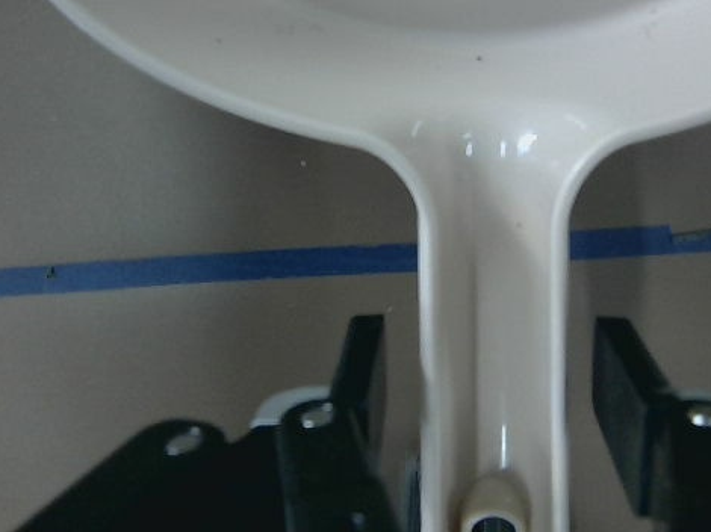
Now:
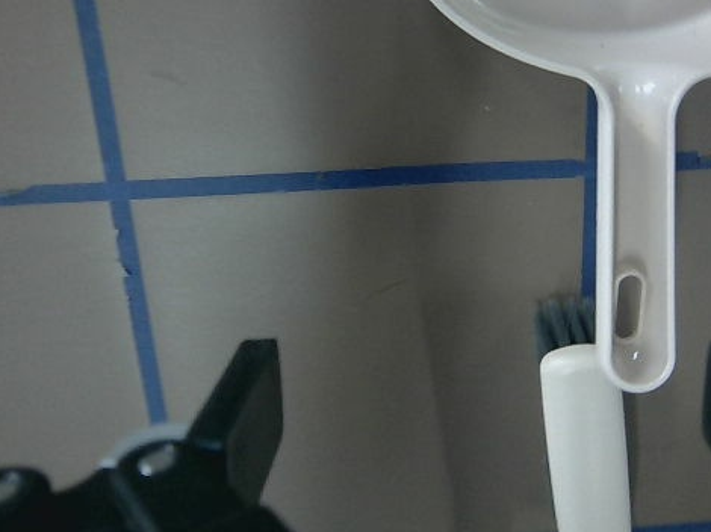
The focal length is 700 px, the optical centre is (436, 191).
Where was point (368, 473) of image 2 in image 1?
out of view
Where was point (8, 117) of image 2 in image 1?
out of view
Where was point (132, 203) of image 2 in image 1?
out of view
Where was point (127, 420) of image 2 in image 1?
out of view
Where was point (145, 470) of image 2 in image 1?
on the gripper
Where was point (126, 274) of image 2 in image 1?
out of view
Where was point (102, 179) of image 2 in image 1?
out of view
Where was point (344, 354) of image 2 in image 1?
hidden
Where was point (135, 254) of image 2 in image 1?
out of view
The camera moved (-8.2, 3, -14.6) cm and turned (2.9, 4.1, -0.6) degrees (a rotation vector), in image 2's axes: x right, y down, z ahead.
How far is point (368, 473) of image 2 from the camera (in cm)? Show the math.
Same point in image 1: out of view, so can't triangulate
Depth by eye ≈ 38.2 cm
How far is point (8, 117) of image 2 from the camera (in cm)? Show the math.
Same point in image 1: out of view, so can't triangulate
Depth by eye ≈ 33.1 cm
